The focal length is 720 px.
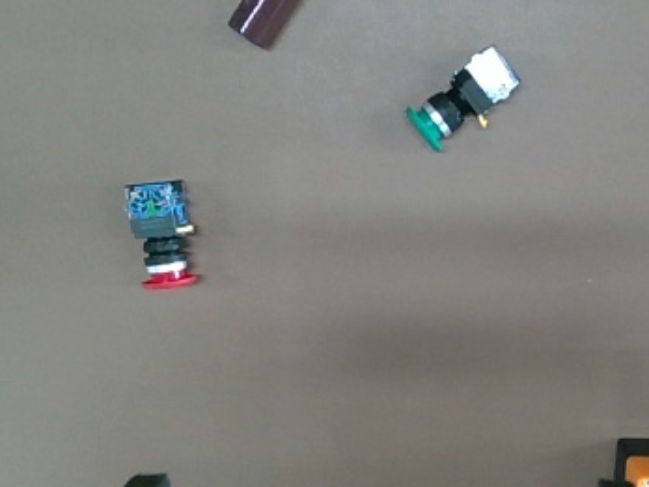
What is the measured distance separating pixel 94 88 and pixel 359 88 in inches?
7.69

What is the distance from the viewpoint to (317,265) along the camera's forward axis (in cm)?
55.9

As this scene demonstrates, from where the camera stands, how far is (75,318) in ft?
1.962

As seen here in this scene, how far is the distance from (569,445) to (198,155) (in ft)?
1.198

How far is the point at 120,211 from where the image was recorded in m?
0.575

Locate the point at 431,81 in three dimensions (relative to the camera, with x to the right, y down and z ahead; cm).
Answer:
(7.8, -11.8, 51.7)

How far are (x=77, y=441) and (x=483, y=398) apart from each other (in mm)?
329

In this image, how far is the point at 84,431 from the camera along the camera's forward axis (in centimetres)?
61.6

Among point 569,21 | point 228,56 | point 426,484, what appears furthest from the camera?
point 426,484

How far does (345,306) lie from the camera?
0.562 m

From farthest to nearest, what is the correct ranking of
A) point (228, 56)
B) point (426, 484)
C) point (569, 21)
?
point (426, 484), point (228, 56), point (569, 21)

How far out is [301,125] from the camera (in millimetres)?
539

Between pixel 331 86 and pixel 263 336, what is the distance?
0.199 m

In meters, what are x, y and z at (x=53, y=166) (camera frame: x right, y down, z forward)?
(-0.200, -0.058, 0.576)

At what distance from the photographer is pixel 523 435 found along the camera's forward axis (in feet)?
1.835

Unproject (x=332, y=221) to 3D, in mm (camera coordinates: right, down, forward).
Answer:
(8, -17, 550)

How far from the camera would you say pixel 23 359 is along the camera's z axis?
612 mm

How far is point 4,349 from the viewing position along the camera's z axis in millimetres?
613

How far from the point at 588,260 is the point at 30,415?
1.506ft

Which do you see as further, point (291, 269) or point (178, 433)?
point (178, 433)

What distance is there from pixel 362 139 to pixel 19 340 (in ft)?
1.035

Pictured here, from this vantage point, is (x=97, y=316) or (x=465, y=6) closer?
(x=465, y=6)

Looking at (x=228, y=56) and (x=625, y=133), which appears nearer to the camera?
(x=625, y=133)
